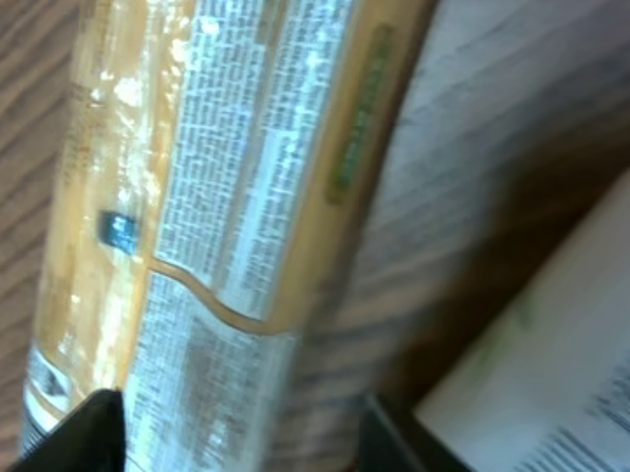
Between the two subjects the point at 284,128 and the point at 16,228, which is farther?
the point at 16,228

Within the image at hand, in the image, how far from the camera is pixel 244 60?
105mm

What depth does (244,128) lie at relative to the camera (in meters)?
0.107

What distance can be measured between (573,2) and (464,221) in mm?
52

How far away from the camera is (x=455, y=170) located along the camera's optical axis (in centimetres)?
13.9

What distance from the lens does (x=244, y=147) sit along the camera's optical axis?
0.108 metres

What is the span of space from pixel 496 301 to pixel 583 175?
35mm

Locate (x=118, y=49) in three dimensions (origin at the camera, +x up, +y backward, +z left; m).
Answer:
(0.039, -0.114, 0.041)

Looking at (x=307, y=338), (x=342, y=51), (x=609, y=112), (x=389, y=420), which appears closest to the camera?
(x=389, y=420)

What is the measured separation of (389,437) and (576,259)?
52mm

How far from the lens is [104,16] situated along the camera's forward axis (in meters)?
0.114

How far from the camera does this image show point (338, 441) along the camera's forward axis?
0.528 feet

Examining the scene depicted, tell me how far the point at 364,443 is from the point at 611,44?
0.097 meters

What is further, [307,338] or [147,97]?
[307,338]

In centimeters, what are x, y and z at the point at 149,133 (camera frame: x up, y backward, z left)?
(2.1, -11.2, 3.4)

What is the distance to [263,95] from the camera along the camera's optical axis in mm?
105

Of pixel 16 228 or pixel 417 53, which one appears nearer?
pixel 417 53

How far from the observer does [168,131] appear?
0.363ft

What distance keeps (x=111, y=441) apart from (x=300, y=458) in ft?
0.303

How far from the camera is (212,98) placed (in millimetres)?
107

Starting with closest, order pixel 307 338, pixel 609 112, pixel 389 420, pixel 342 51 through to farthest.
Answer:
1. pixel 389 420
2. pixel 342 51
3. pixel 609 112
4. pixel 307 338

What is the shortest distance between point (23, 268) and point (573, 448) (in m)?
0.160

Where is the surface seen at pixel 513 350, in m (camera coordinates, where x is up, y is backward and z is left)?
(-0.021, -0.113, -0.037)
